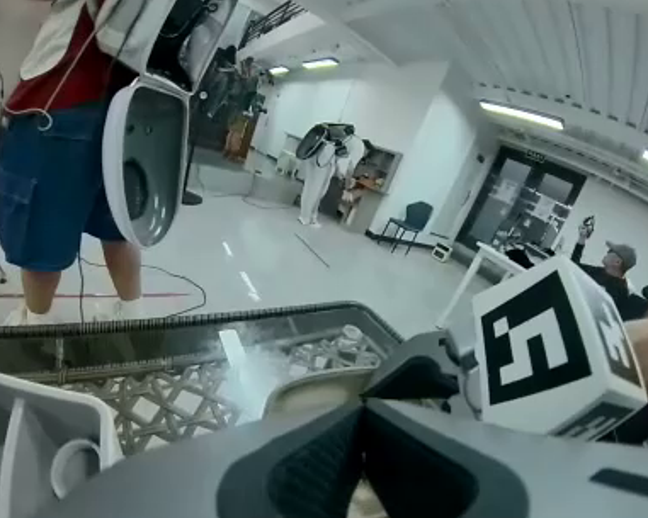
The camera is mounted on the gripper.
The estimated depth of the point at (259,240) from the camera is 227.5 cm.
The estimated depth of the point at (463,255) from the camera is 436.2 cm.
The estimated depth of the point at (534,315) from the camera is 10.0 cm.
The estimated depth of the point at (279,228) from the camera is 271.7 cm.
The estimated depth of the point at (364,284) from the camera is 222.4 cm.
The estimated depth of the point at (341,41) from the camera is 346.0 cm.
